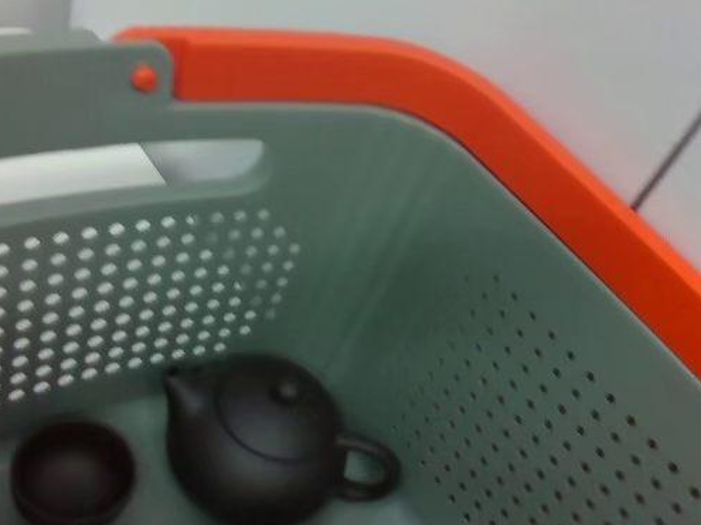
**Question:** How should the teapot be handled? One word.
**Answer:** Gently

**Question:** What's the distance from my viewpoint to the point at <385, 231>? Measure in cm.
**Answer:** 36.8 cm

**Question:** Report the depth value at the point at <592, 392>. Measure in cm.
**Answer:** 31.2 cm

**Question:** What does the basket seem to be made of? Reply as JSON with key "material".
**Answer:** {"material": "plastic"}

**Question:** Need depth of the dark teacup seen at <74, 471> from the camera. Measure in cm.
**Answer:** 35.4 cm

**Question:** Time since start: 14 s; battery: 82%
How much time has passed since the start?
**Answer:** 14 seconds

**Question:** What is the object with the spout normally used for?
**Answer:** It is normally used for brewing and pouring tea.

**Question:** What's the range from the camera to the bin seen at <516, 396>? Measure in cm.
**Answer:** 34.0 cm

